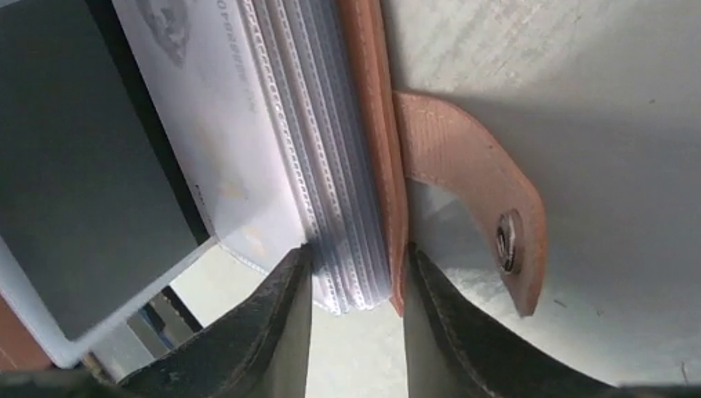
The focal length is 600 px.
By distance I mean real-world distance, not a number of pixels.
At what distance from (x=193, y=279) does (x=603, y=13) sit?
24.8cm

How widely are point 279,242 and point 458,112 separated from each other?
63mm

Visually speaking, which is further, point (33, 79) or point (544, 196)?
point (33, 79)

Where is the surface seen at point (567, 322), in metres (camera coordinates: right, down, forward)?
(0.047, 0.027, 0.128)

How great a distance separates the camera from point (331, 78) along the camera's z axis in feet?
0.407

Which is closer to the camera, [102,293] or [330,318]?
[102,293]

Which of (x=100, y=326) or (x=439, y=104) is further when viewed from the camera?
(x=100, y=326)

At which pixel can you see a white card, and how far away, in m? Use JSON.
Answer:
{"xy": [202, 83], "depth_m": 0.138}

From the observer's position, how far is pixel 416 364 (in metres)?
0.119

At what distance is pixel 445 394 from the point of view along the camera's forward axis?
0.079 m

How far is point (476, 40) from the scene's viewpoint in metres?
0.106

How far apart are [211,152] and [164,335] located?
0.267 meters

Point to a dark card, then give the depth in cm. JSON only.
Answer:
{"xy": [36, 151], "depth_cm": 14.2}

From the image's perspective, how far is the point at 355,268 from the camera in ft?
0.487

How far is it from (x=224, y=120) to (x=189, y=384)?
0.267 ft

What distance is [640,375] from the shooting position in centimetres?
12.1

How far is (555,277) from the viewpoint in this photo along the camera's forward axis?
12.3 cm

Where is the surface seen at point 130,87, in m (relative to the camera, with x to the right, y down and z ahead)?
(-0.057, -0.029, 0.155)

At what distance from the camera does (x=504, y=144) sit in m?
0.114
